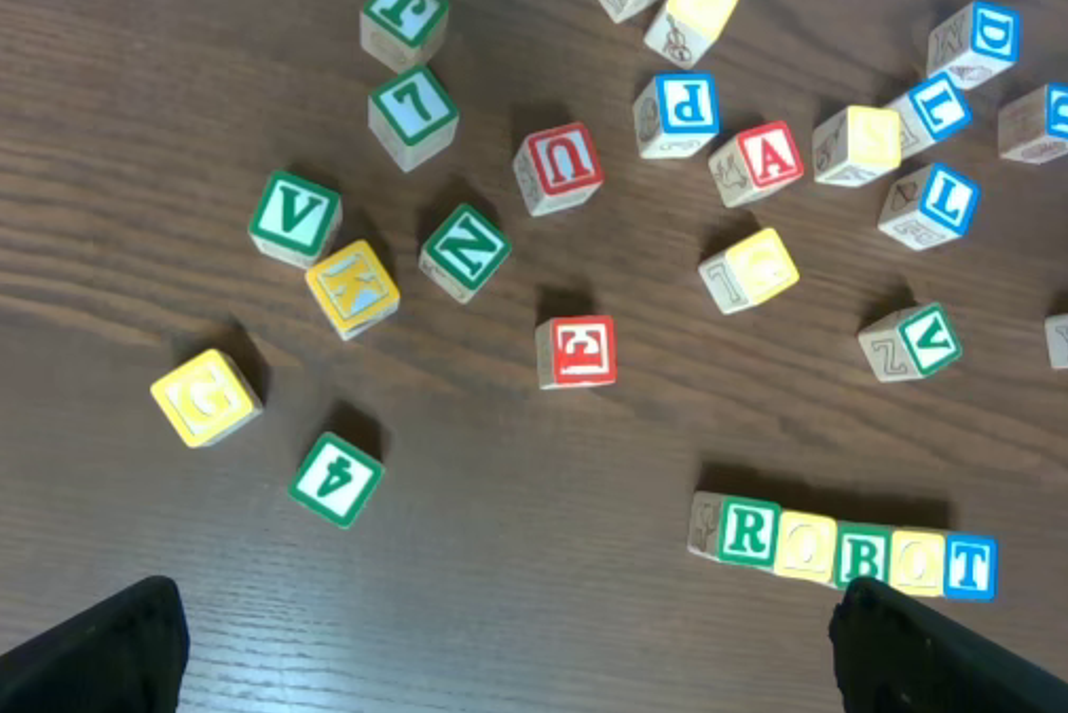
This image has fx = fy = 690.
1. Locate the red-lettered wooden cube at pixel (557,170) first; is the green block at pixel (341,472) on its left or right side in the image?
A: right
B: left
B
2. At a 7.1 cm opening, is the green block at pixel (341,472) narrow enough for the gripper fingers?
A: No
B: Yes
B
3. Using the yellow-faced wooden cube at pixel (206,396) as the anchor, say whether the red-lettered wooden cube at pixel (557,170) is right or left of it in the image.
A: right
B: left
A
